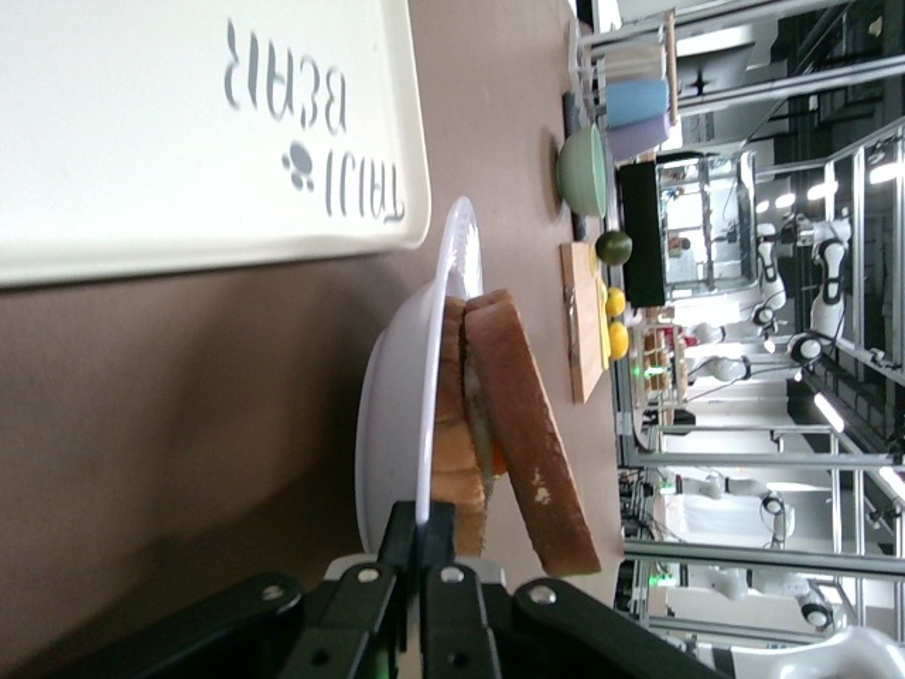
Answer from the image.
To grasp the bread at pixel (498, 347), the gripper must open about 0.7 inches.
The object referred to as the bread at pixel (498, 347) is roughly 3.7 inches long.
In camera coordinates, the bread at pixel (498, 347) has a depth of 6.9 inches.
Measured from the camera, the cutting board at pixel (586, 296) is 34.7 inches away.
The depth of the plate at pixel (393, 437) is 6.6 inches.
